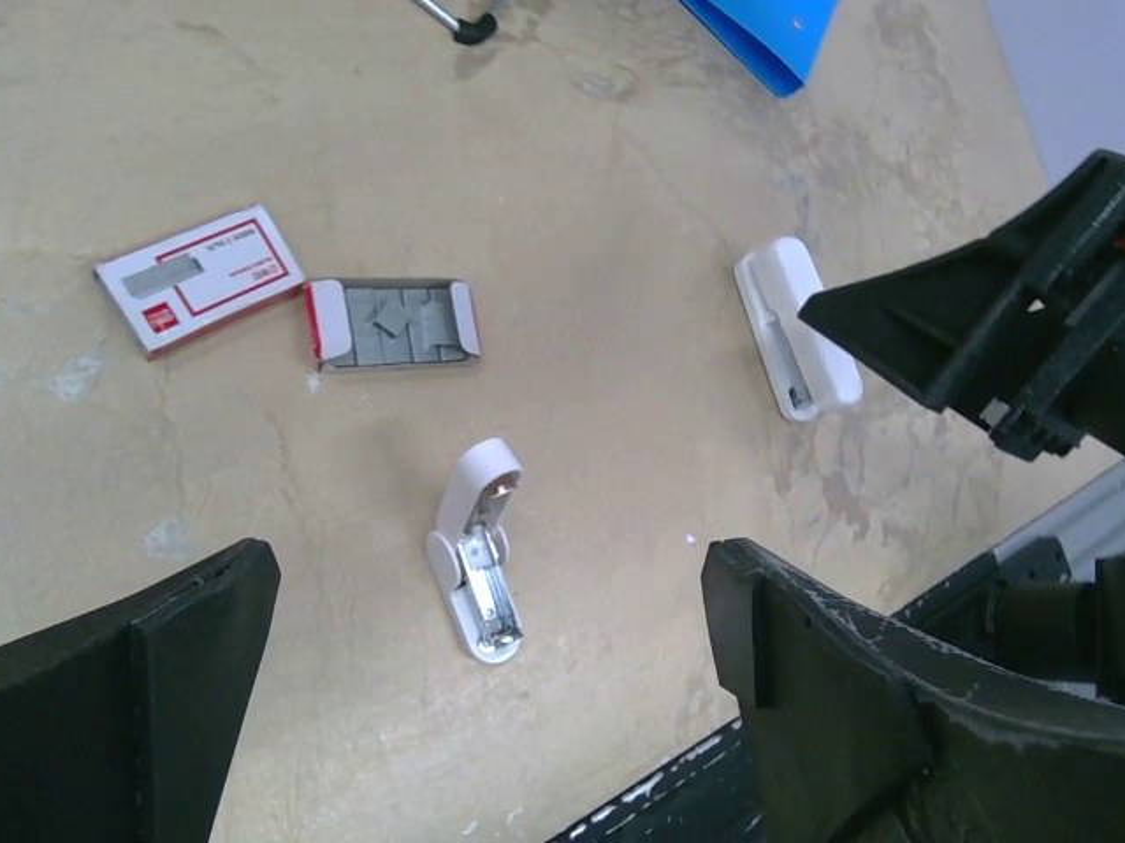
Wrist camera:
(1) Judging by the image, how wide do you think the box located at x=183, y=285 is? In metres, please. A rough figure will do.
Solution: It's about 0.04 m across.
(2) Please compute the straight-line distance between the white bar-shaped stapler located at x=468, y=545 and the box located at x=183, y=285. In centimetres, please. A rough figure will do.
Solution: My estimate is 15 cm.
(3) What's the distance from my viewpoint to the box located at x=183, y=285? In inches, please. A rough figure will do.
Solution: Approximately 11 in.
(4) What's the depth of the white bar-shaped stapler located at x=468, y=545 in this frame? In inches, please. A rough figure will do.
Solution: That's 13 in.
